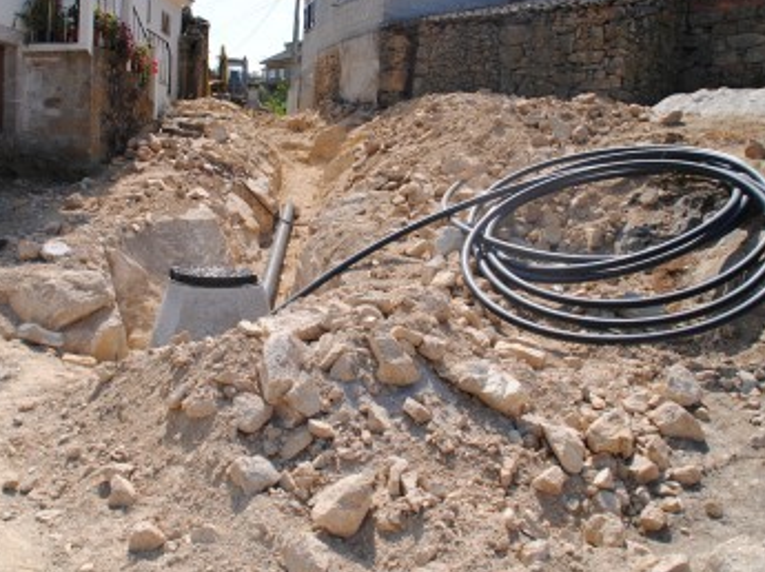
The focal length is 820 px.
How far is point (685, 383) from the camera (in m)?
3.783
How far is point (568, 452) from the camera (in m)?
3.284
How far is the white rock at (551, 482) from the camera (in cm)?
314.2
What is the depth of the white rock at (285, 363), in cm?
353.3
